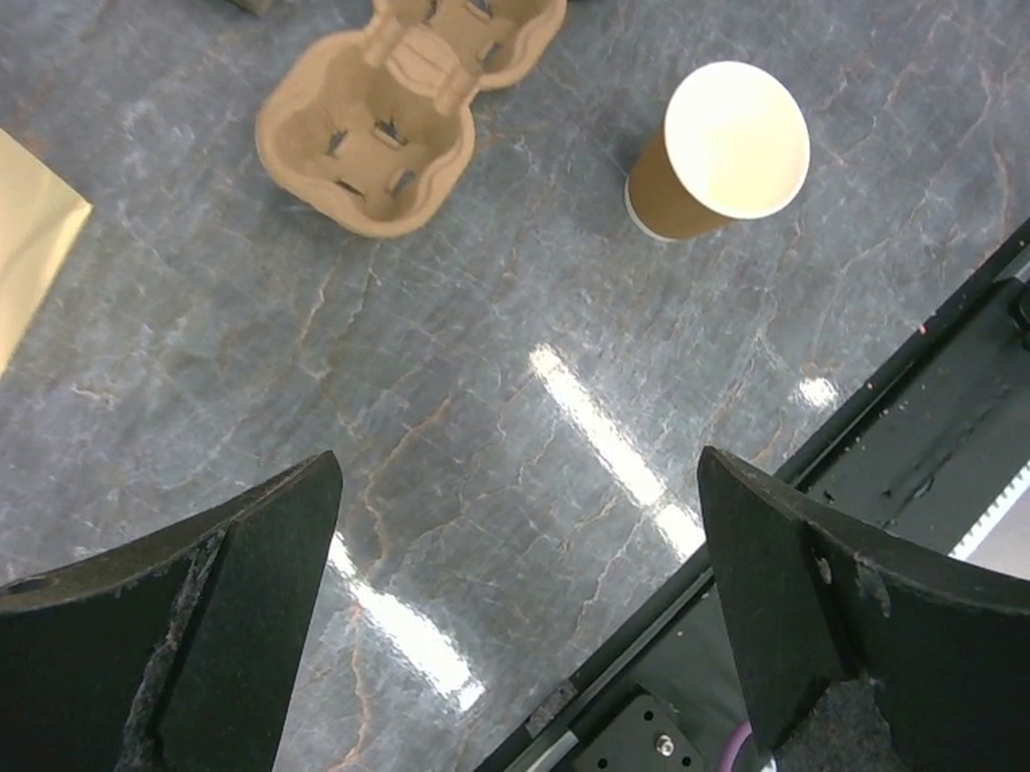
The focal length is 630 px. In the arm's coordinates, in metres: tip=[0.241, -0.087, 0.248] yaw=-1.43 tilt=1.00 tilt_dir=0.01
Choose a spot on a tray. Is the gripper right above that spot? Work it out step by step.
Tray: pixel (395, 113)
Going straight down, the gripper lands at: (443, 459)
Offset right in the image ≈ -0.034 m
Offset up in the image ≈ 0.205 m
Image right, in the arm's axes = (cos(yaw), sin(yaw)) = (cos(-1.43), sin(-1.43)) = (0.140, -0.990)
Image up, in the arm's axes = (-sin(yaw), cos(yaw)) = (0.990, 0.140)
Move = offset right × image right + offset up × image up = -0.034 × (0.140, -0.990) + 0.205 × (0.990, 0.140) = (0.198, 0.062) m
New position = tip + move = (0.241, -0.087) + (0.198, 0.062) = (0.439, -0.025) m
Length of the move = √(0.198² + 0.062²) = 0.207 m
Lined up (within 0.02 m)? 0.207 ≥ 0.02, so no
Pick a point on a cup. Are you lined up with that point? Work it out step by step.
Cup: pixel (720, 148)
Going straight down, the gripper lands at: (443, 459)
Offset right in the image ≈ 0.142 m
Offset up in the image ≈ 0.170 m
Image right, in the arm's axes = (cos(yaw), sin(yaw)) = (cos(-1.43), sin(-1.43)) = (0.140, -0.990)
Image up, in the arm's axes = (-sin(yaw), cos(yaw)) = (0.990, 0.140)
Move = offset right × image right + offset up × image up = 0.142 × (0.140, -0.990) + 0.170 × (0.990, 0.140) = (0.188, -0.117) m
New position = tip + move = (0.241, -0.087) + (0.188, -0.117) = (0.429, -0.204) m
Length of the move = √(0.188² + (-0.117)²) = 0.221 m
Lined up (within 0.02 m)? 0.221 ≥ 0.02, so no
